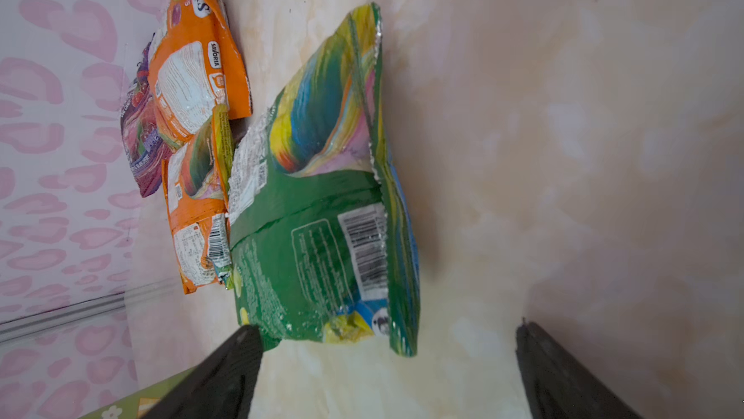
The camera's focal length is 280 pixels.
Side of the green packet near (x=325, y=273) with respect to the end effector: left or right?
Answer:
left
